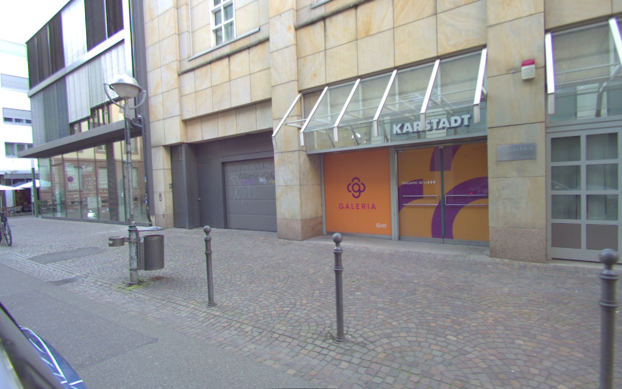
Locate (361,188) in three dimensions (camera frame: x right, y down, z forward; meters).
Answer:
(1.47, -0.14, 8.58)

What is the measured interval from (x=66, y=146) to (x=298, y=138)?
14051 millimetres

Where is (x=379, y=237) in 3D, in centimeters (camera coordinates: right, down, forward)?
(190, 111, 835)

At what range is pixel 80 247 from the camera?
9517 millimetres

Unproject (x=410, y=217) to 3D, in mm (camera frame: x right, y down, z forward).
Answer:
(2541, 577, 7889)

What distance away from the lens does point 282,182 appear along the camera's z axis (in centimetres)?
880

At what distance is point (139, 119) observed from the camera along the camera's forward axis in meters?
12.7

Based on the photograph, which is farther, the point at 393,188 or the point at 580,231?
the point at 393,188

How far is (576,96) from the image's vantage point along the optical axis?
444 centimetres

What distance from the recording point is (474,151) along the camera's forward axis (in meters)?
7.01

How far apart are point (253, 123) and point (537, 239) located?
7.48 m

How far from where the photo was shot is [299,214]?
28.0 ft

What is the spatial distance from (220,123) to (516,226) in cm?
859

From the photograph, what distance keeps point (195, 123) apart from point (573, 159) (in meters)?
10.4

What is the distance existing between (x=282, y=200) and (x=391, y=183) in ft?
9.51

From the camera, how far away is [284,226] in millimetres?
8804

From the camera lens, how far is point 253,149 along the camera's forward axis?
33.9 ft

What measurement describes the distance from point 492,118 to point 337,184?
4.21m

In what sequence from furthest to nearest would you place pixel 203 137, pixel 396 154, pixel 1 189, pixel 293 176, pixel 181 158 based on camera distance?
pixel 1 189
pixel 181 158
pixel 203 137
pixel 293 176
pixel 396 154

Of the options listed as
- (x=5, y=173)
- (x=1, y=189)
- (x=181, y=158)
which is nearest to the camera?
(x=181, y=158)

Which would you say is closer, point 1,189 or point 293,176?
point 293,176

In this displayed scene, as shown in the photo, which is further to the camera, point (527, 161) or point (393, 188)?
point (393, 188)

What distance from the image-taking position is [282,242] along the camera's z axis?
28.3 feet
